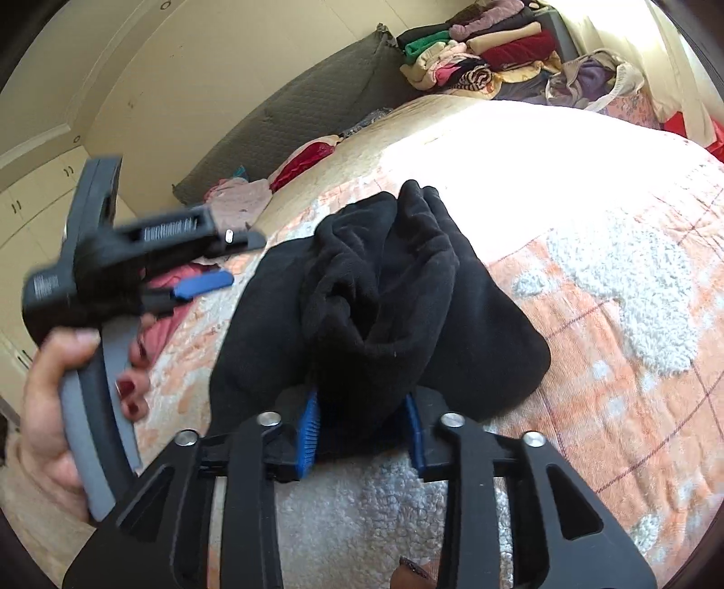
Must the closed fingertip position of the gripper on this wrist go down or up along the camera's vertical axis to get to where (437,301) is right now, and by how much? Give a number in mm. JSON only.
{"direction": "up", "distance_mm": 35}

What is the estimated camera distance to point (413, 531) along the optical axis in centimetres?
8.7

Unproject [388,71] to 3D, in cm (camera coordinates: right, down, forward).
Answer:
(18.9, -151.0, 140.5)

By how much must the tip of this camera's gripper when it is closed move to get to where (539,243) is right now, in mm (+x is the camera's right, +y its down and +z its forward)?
(119, -73, 27)

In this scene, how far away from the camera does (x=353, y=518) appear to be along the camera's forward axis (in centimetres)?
10.4

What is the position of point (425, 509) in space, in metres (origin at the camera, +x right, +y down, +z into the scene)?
(0.028, 0.092, 0.092)

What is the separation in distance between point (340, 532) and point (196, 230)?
0.17 metres

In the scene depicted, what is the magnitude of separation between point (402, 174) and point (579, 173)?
0.30 meters

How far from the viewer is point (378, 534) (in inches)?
3.67

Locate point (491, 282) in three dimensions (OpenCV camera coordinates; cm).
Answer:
(6.9, -0.8, 13.4)

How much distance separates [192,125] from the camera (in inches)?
68.09

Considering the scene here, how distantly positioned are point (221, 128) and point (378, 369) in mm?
2478

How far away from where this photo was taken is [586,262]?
121 mm

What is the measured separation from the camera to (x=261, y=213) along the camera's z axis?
3.805 feet

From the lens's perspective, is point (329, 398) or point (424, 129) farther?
point (424, 129)

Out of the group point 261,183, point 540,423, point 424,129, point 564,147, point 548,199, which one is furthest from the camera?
point 261,183

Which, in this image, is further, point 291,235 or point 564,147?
point 291,235

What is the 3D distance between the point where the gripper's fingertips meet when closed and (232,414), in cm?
8.5

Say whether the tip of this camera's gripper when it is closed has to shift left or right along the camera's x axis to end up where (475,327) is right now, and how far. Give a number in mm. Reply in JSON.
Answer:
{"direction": "right", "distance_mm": 51}

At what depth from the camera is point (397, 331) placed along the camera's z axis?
10.7cm

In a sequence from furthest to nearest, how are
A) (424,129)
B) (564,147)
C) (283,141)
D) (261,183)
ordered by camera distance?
(283,141) → (261,183) → (424,129) → (564,147)

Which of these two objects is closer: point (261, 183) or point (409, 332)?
point (409, 332)

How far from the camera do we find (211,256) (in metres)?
0.16

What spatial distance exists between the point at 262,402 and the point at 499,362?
120 mm

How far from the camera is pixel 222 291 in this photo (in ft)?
1.86

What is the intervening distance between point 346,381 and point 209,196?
5.978 feet

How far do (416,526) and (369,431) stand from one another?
2.02 inches
